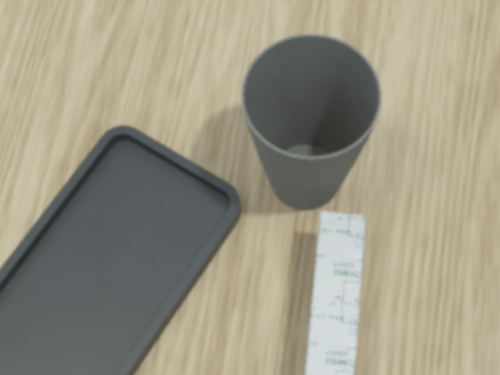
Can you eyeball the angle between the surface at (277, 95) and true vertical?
around 7 degrees
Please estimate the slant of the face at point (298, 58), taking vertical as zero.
around 6 degrees
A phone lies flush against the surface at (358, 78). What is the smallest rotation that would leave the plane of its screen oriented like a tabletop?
around 84 degrees
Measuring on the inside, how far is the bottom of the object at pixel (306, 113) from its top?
around 0.133 m
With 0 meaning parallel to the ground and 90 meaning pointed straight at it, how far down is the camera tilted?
around 68 degrees
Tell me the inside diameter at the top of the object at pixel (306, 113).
around 0.085 m
